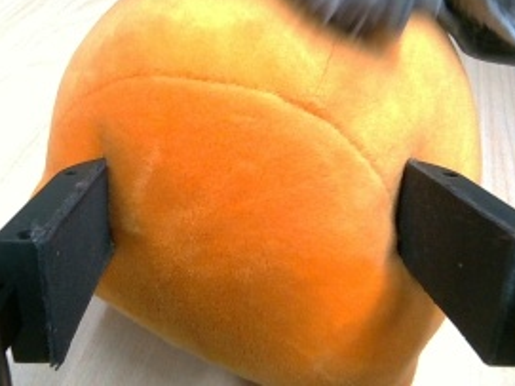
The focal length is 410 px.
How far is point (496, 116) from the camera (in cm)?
20.8
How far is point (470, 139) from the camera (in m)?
0.105
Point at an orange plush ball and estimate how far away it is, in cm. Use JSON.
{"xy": [251, 206], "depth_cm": 8.3}
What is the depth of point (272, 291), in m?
0.086
